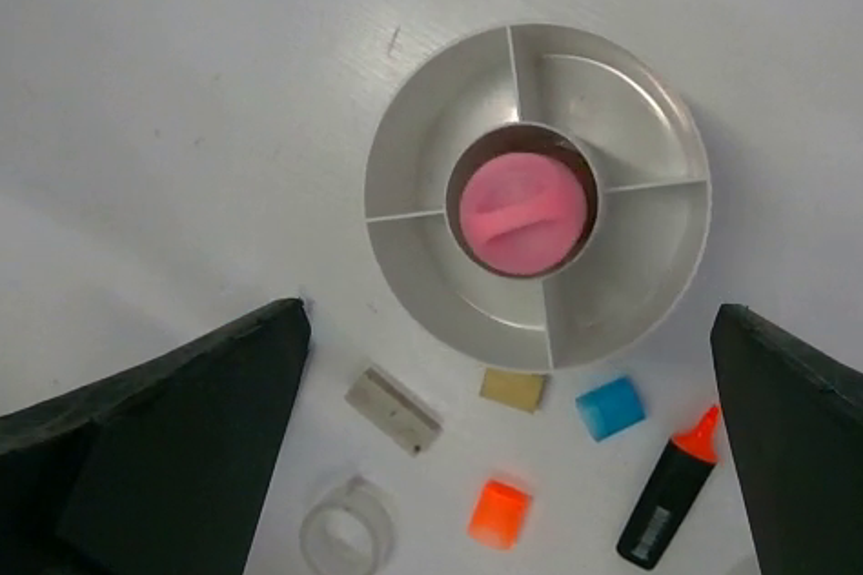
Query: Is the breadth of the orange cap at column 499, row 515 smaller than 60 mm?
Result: yep
